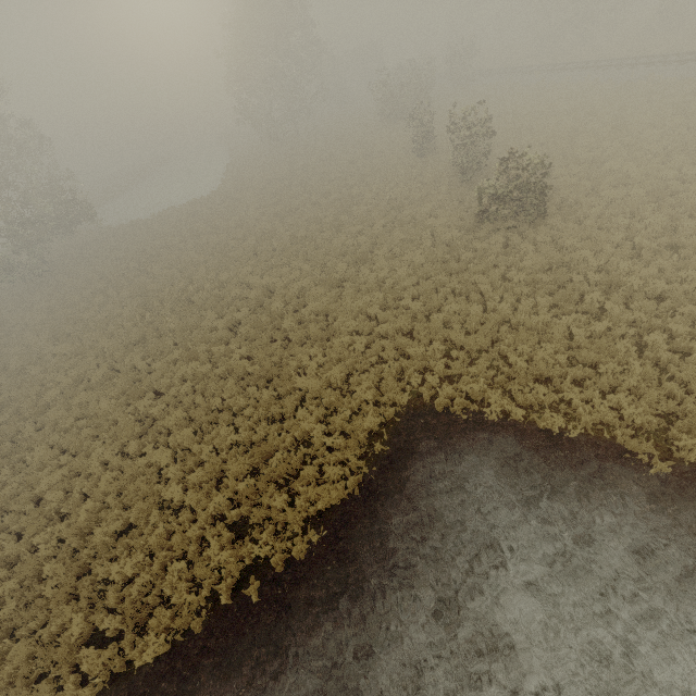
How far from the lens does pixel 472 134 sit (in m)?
18.5

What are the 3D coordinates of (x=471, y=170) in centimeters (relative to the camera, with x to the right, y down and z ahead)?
(708, -1019, 1995)

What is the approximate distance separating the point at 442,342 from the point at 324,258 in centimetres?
901

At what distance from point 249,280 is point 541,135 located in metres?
21.1

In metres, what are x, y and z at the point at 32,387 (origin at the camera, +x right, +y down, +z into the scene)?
(-15.99, 2.01, 17.61)

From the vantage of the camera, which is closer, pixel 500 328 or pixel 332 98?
pixel 500 328

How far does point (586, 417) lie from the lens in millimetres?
8586

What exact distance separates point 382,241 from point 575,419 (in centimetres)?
1226

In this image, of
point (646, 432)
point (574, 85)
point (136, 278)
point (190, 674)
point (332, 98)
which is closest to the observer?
point (190, 674)

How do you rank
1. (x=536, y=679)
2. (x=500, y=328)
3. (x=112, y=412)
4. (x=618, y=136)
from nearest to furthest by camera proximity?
(x=536, y=679), (x=500, y=328), (x=112, y=412), (x=618, y=136)

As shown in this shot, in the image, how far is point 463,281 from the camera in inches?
538

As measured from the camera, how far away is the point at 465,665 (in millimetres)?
6477

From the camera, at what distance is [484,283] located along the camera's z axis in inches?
528

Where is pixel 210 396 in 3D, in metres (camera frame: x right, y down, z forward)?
(-5.36, 1.88, 13.55)

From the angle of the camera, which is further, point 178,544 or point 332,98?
point 332,98

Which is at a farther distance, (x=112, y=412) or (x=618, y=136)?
(x=618, y=136)

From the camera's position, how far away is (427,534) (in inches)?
320

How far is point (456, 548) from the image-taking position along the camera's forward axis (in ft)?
25.6

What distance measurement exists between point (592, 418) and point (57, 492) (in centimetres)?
1619

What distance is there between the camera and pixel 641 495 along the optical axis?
24.6 feet
